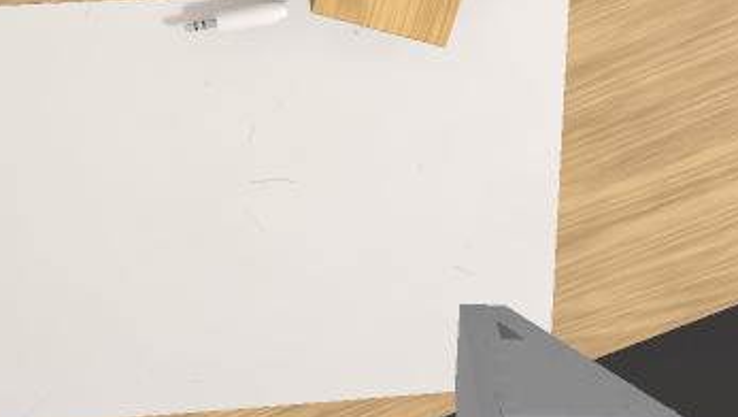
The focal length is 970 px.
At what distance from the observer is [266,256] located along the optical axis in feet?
1.506

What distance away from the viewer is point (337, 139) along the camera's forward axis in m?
0.436

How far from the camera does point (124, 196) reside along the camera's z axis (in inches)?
17.25

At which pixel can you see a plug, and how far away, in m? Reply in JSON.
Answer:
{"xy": [243, 15], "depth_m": 0.396}

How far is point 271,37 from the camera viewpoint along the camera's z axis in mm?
411

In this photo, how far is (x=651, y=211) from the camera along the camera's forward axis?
0.469 meters
